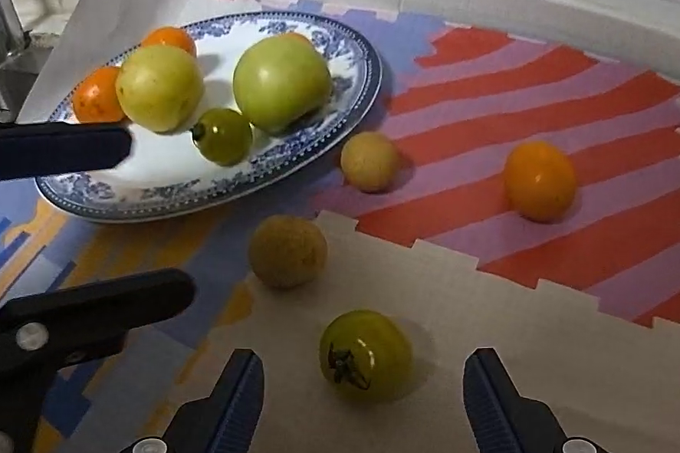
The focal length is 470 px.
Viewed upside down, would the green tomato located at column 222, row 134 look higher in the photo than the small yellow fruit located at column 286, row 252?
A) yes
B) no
B) no
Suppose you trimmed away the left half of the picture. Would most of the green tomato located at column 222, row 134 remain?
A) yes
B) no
B) no
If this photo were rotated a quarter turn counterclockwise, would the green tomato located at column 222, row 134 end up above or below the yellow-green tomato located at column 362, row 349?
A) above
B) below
B) below
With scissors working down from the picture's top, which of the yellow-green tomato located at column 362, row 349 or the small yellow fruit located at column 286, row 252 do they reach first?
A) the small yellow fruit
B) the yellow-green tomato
A) the small yellow fruit
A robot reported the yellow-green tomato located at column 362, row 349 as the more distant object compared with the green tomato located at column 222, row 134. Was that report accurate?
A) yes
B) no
B) no
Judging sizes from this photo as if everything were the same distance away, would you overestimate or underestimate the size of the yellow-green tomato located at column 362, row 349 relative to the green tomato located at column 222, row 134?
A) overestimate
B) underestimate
A) overestimate
